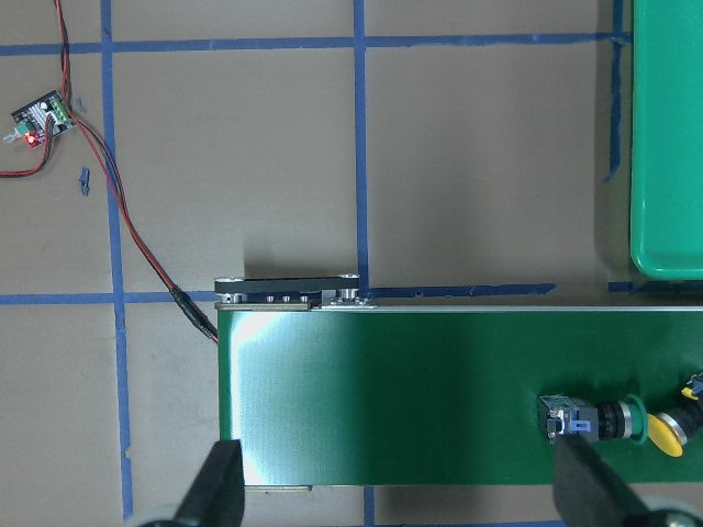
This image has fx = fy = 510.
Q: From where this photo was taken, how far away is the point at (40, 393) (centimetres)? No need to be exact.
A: 50
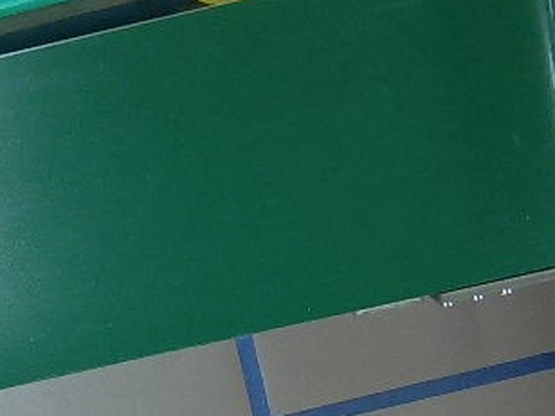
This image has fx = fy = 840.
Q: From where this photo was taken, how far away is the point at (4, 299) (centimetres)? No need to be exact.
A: 38
